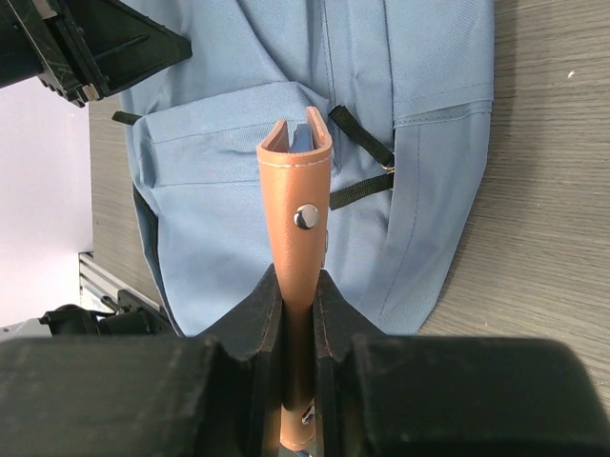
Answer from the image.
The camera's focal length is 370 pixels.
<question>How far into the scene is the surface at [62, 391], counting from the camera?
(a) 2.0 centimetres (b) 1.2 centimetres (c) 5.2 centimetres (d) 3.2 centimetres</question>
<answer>(d)</answer>
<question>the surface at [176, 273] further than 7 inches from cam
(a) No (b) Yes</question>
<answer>(b)</answer>
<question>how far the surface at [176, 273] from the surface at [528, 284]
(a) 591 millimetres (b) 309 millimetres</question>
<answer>(b)</answer>
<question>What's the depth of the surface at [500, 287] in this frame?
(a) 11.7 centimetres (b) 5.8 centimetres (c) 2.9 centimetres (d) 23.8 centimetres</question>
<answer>(d)</answer>
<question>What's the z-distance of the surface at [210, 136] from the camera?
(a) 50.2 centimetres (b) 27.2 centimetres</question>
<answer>(b)</answer>
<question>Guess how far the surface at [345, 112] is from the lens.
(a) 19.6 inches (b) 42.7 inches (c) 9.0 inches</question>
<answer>(c)</answer>
